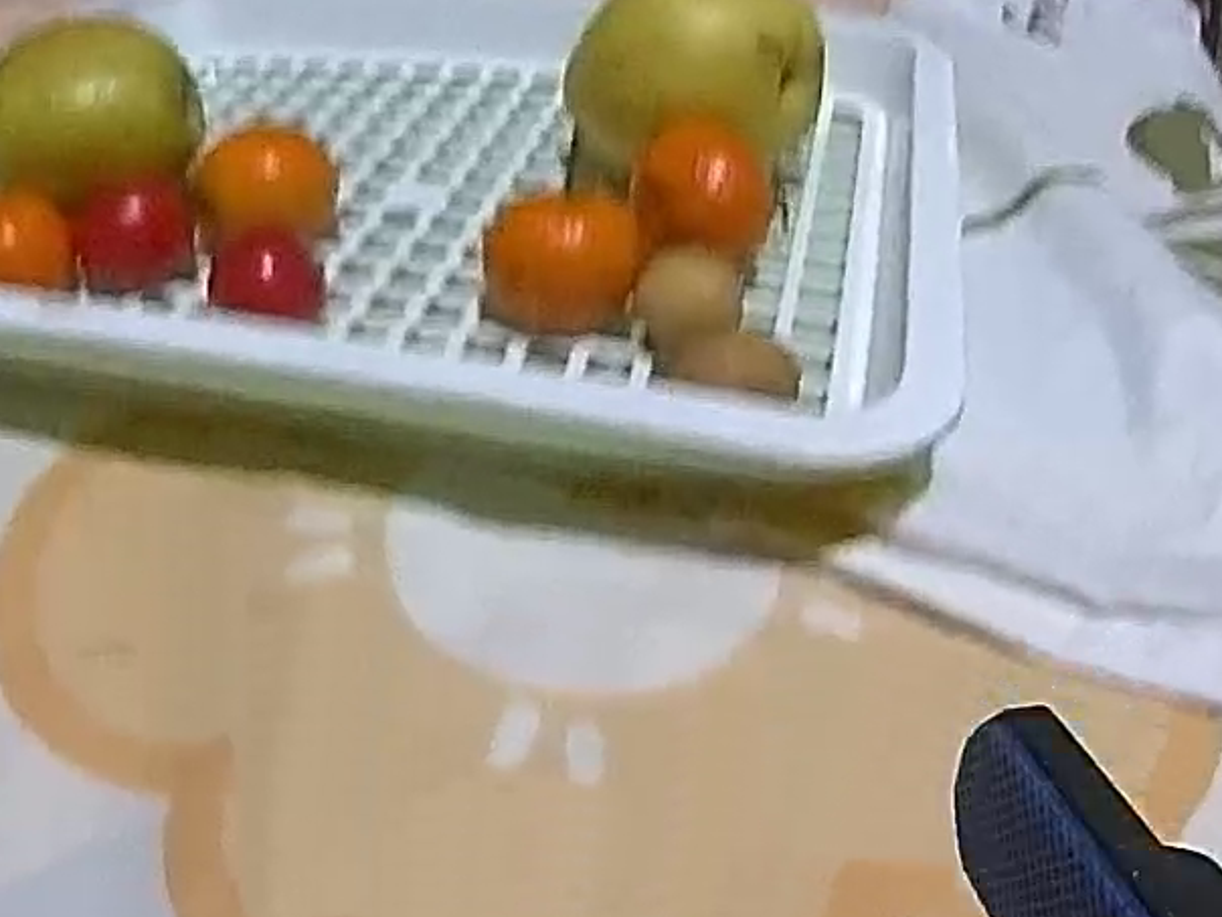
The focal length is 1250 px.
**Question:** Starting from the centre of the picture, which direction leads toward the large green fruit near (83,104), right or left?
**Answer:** left

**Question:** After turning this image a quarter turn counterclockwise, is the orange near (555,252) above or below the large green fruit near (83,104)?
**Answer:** above

